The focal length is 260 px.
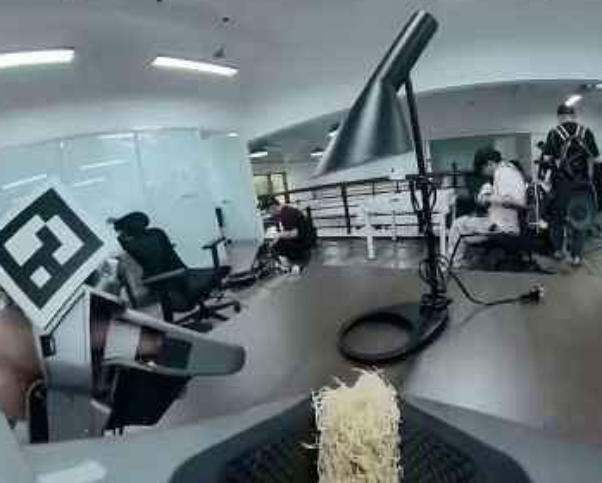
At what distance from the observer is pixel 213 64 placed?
327.8cm

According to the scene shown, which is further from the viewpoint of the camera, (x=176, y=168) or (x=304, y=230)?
(x=176, y=168)

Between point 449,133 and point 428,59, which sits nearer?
point 428,59

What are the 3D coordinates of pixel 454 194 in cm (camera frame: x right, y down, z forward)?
(178.5, -60.5, 274.1)

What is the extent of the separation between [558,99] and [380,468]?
492.7 centimetres

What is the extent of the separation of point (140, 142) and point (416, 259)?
4197mm

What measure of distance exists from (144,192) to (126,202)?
0.300m

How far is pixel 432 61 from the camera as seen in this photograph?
2.811 m

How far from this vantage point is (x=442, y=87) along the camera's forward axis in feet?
9.451

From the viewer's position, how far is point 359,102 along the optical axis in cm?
34.9

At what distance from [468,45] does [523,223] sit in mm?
2544

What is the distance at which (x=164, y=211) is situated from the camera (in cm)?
400.7

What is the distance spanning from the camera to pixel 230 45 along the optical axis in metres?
3.804

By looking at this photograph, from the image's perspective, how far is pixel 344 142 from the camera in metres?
0.338

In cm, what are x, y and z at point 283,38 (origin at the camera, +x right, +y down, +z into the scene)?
(-39.7, -317.3, 368.3)

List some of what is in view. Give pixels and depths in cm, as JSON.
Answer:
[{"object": "straw-coloured scrubber", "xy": [357, 459], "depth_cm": 7.2}]

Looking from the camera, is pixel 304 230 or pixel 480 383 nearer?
pixel 480 383

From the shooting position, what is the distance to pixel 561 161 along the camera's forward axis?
1362 mm
